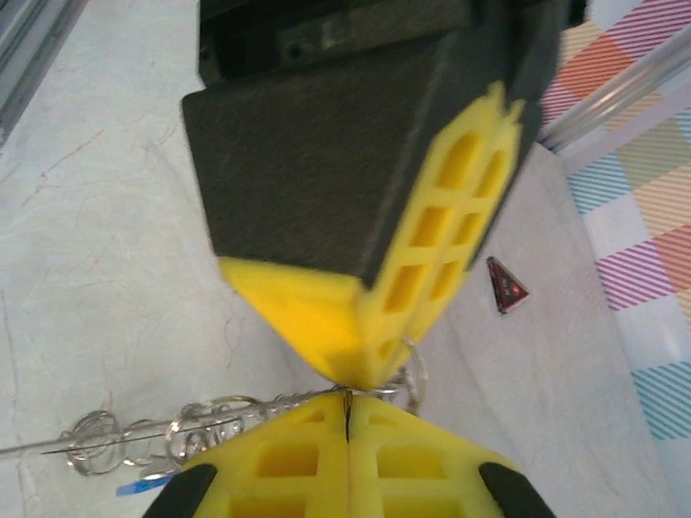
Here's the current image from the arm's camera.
Input: At what distance from the camera does the point at <90, 188> appear in cm? Leave out the unit.
Output: 26.2
Input: What's the distance between the point at <448, 360> and the point at <154, 304> in cm? Leave out the unit.
Output: 24.9
Input: Find the distance between the point at <425, 191> and the point at <45, 173>. In cm, please. Leave out the unit.
Output: 26.8
Input: Tell me the distance from the viewpoint to the point at <448, 360>. In cm, please. Leave out the unit.
Output: 37.6
Input: What's the z-distance of the point at <154, 304> from the camera in cm? Leave out the unit.
Output: 25.4
Input: I'm trying to tell which is farther from the camera, the point at <645, 163> or the point at <227, 323>.
Output: point at <645, 163>
